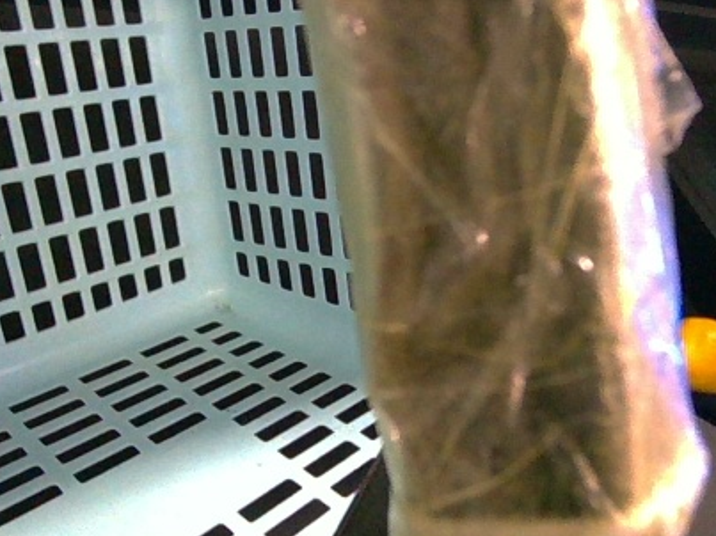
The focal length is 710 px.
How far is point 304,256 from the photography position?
1.136 ft

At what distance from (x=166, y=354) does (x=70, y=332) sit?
0.147 feet

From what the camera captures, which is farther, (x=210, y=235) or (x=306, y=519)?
(x=210, y=235)

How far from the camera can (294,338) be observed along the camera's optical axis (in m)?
0.355

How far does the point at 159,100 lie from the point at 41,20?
6.1 cm

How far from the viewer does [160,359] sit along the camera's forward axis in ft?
1.158

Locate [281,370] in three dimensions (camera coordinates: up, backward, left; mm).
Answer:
(-48, -343, 36)

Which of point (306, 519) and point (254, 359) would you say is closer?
point (306, 519)

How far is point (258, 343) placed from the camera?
1.194 feet

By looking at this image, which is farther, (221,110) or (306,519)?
(221,110)

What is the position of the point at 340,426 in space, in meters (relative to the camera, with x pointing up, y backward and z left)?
(-0.068, -0.307, 0.007)

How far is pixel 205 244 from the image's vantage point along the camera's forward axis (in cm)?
38.2

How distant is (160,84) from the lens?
1.143 feet

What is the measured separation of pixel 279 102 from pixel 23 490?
190 mm

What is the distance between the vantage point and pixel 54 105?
1.038 feet

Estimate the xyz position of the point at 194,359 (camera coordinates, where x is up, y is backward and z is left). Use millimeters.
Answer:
(-44, -352, 79)

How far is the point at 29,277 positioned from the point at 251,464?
13.4cm

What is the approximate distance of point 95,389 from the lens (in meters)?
0.332

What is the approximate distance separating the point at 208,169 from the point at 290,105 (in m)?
0.070

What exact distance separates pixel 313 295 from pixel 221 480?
0.100 meters

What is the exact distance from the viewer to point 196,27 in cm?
34.2
